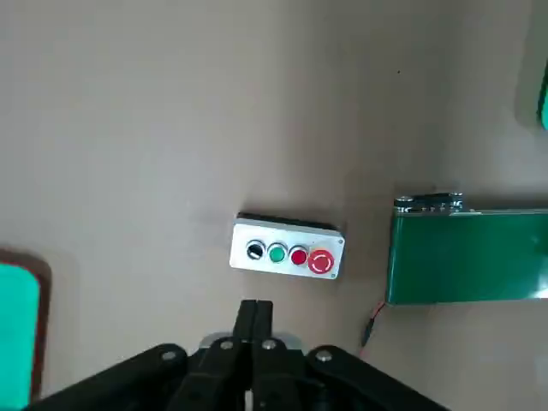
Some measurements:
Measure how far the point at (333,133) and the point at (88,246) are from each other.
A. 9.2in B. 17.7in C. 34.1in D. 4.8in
B
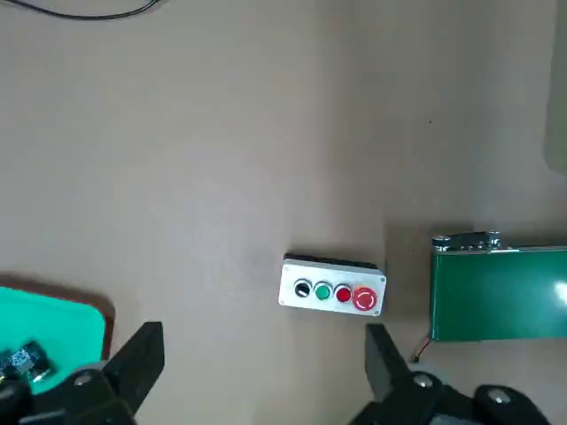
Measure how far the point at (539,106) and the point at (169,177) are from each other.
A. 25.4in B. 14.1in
A
